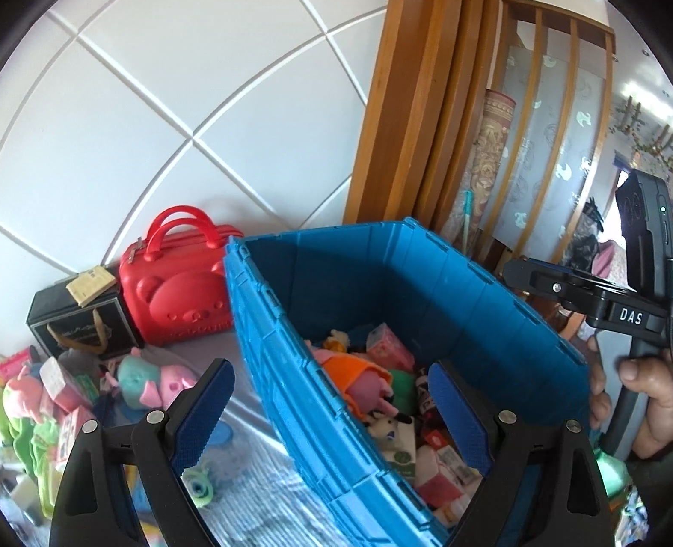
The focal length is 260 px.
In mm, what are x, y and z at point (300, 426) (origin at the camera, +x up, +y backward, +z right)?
(-144, -217, -34)

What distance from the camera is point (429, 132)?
65.7cm

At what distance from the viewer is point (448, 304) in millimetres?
507

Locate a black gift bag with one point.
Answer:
[76, 320]

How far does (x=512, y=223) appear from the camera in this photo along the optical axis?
116.4cm

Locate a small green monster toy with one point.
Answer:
(200, 487)

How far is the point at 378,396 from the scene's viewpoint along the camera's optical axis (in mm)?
355

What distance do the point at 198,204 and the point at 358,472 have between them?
1.982 feet

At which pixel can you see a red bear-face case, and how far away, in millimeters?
[179, 286], 443 millimeters

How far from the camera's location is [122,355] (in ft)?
1.441

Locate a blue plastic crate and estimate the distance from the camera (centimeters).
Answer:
(423,269), 55.0 centimeters

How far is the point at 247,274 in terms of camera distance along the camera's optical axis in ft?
1.054

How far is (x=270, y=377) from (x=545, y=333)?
0.438m

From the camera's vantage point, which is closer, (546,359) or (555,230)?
(546,359)

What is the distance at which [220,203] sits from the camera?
583mm

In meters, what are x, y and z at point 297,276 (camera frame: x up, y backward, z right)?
(-0.006, -0.490, -0.073)

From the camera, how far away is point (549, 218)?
97.9 centimetres

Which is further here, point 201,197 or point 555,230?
point 555,230

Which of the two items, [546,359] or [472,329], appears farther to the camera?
[472,329]

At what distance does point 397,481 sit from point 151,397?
0.440m

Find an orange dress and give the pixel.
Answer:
[355,372]

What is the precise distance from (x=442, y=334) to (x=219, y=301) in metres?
0.477
